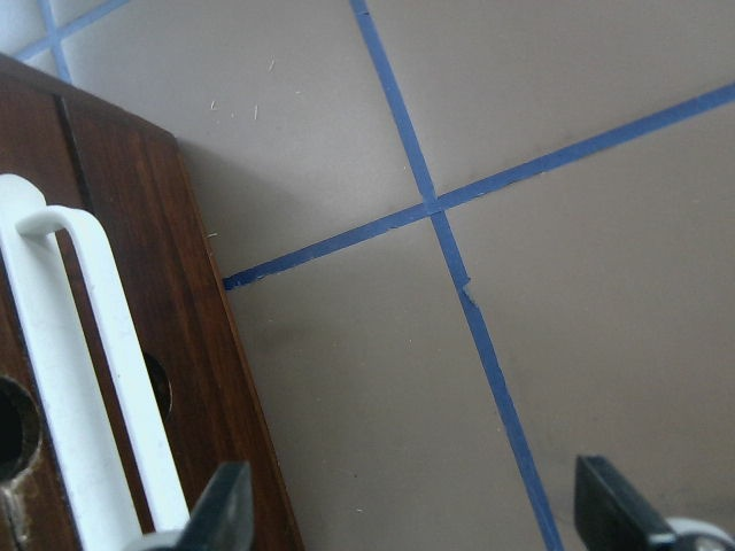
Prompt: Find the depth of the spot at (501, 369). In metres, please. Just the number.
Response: 0.329

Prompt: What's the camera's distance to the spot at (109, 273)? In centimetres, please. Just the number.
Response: 21.9

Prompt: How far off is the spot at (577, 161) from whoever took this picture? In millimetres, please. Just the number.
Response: 321

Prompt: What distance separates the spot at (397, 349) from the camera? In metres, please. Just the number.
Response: 0.346

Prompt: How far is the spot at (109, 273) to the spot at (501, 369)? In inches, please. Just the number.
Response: 8.9

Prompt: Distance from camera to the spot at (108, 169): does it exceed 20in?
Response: nope

